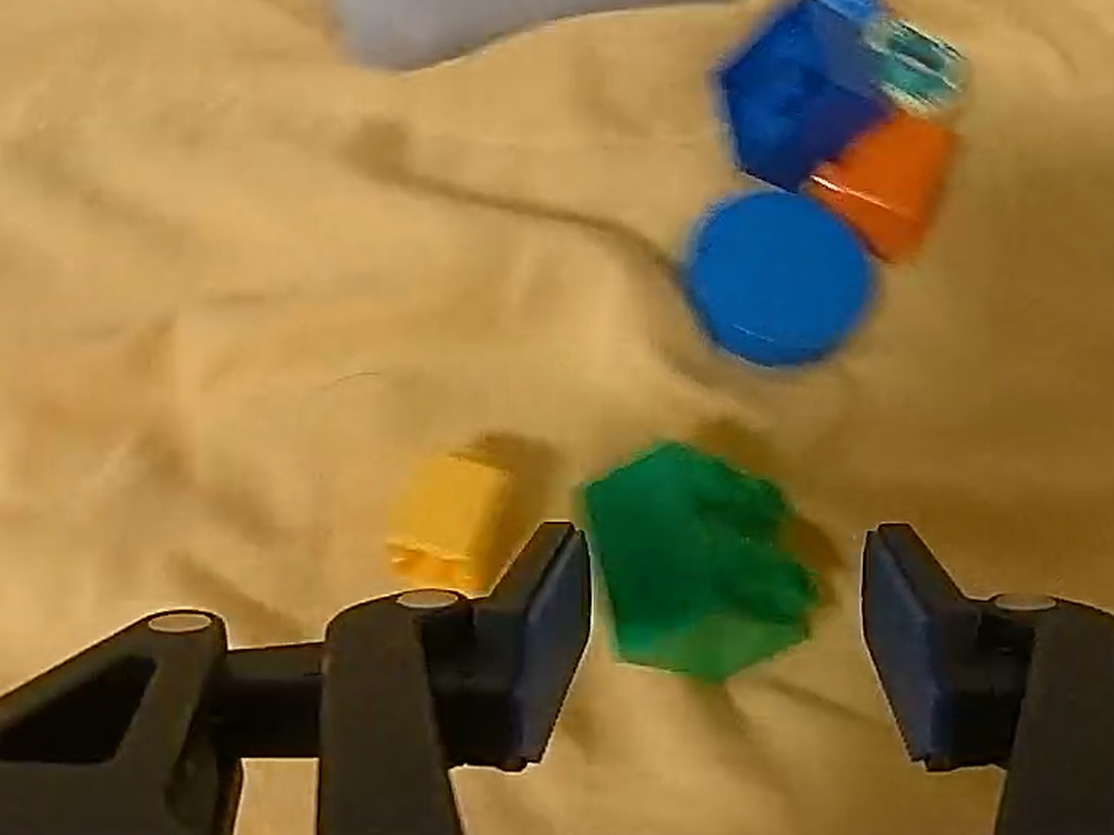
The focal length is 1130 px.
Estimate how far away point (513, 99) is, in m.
0.24
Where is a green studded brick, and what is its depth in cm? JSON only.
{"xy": [695, 561], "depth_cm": 16.6}
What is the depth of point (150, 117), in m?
0.23
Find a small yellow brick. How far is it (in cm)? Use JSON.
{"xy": [453, 509], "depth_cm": 17.2}
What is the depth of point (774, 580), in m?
0.17
